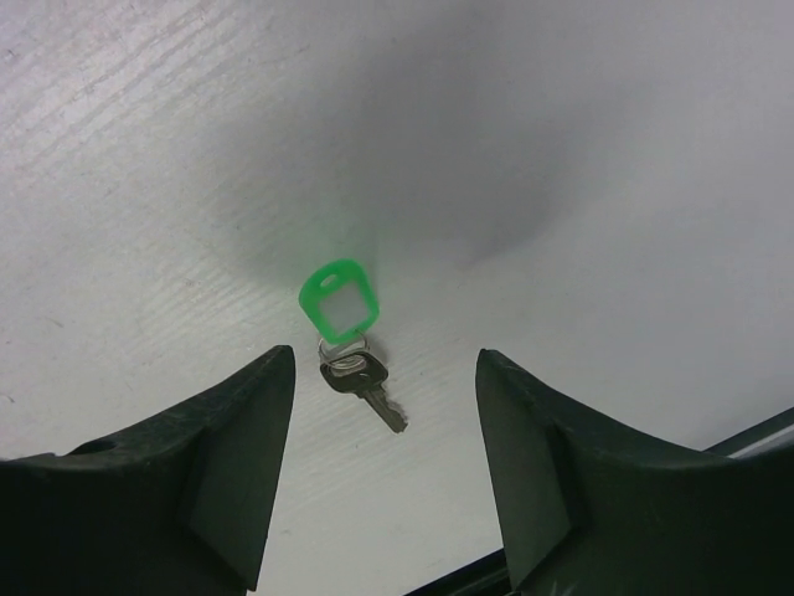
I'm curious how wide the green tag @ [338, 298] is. Somewhere near 0.9 in.
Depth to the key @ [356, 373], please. That's 7.4 in.
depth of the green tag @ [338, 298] Close to 6.7 in.
